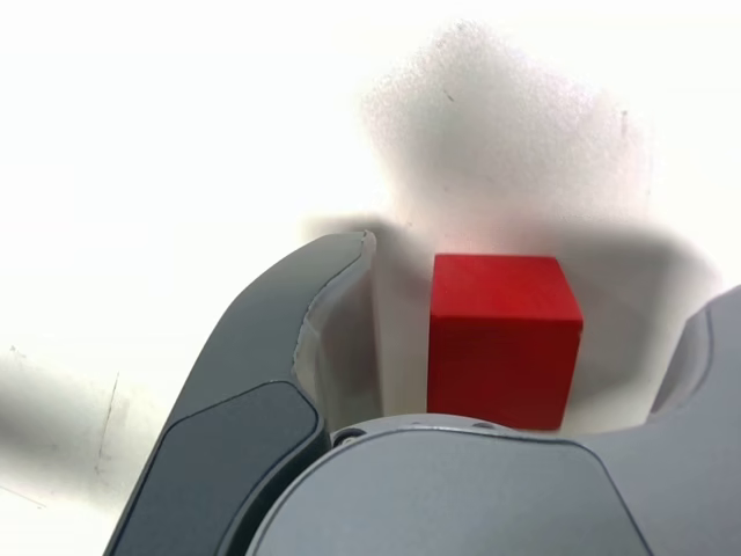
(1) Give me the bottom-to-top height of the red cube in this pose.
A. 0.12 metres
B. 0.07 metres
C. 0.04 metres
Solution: C. 0.04 metres
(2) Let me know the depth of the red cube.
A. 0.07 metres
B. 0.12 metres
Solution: B. 0.12 metres
